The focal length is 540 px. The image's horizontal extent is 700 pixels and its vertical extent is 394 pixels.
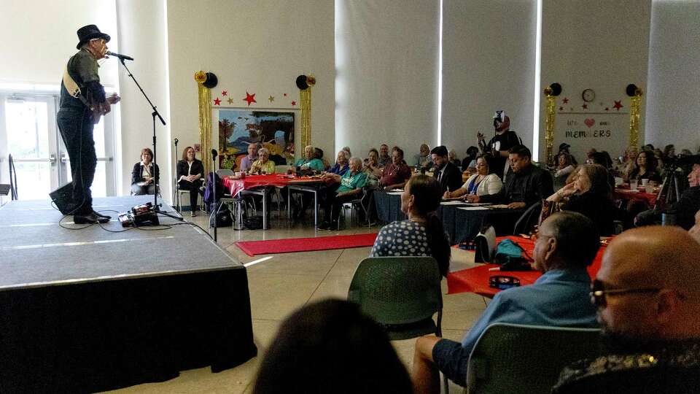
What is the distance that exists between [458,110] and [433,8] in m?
2.38

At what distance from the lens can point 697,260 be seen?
1163 millimetres

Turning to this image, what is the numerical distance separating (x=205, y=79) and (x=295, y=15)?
2322 millimetres

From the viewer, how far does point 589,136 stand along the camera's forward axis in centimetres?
1341

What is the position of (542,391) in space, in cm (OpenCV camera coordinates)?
(61, 61, 172)

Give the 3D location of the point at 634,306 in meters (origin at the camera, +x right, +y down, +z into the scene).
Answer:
(0.63, 0.24, 1.21)

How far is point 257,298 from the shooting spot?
15.6ft

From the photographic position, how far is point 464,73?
12.7 metres

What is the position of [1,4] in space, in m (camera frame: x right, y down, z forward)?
(-6.14, -3.40, 9.62)

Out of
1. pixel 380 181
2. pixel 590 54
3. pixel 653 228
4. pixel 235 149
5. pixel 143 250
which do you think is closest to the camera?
pixel 653 228

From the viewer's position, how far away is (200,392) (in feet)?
9.59

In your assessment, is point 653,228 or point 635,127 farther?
point 635,127

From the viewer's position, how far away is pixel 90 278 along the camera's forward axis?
9.20 feet

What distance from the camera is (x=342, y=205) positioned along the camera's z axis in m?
8.99

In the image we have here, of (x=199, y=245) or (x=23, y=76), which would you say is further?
(x=23, y=76)

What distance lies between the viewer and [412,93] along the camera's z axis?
12.4 metres

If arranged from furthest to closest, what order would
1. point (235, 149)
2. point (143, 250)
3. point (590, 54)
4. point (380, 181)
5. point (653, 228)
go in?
1. point (590, 54)
2. point (235, 149)
3. point (380, 181)
4. point (143, 250)
5. point (653, 228)

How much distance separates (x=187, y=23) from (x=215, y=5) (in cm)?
68

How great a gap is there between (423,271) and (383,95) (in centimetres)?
992

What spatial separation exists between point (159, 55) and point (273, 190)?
11.9 ft

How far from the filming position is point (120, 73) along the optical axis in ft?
34.3

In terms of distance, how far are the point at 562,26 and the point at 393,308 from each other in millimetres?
12646

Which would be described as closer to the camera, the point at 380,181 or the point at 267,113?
the point at 380,181
